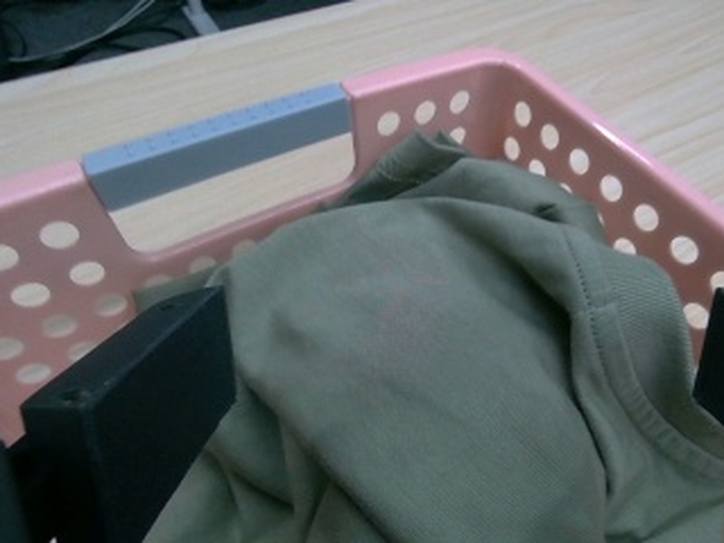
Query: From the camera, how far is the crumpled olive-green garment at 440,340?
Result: Somewhere near 13.4 cm.
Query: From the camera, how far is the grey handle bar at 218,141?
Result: Somewhere near 14.4 cm.
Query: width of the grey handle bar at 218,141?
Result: Just about 1.6 cm.
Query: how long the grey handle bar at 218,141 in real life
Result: I make the grey handle bar at 218,141 about 7.7 cm.
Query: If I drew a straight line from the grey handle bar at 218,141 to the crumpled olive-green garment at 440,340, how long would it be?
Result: It comes to 8.7 cm.
